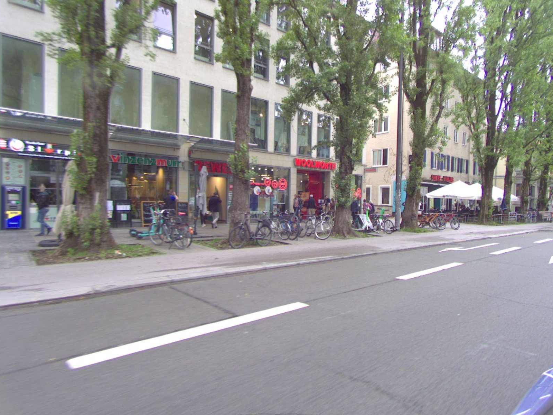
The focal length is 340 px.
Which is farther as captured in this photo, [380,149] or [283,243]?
[380,149]

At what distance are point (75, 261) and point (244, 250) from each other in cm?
435

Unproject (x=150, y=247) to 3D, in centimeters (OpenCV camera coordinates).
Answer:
(-362, 112, 992)

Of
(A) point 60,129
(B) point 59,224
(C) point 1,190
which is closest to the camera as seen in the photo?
(B) point 59,224

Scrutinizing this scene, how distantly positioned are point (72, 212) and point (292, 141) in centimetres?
1556

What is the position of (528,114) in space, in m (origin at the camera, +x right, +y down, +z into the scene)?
(20.80, -7.34, 28.05)

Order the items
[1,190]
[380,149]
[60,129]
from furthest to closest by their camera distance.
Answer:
[380,149], [60,129], [1,190]

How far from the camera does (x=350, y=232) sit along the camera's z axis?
15545 mm

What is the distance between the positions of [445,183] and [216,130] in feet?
82.9

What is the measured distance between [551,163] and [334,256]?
39.4 m

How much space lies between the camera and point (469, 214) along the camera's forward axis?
28516mm

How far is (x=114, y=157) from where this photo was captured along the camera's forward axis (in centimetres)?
1537

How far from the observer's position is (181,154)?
57.8ft

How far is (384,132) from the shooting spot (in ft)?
109

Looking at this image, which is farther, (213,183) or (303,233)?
(213,183)

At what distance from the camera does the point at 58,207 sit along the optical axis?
10.3m

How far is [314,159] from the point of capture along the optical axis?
23.5m

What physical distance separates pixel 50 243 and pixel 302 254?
7.21 meters

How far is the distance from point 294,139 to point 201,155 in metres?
6.89

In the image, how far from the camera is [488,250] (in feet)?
38.3

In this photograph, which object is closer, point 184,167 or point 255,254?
point 255,254

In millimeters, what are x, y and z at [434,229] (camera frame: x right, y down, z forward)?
(8976, 1194, 19400)

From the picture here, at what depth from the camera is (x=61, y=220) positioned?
33.8 feet
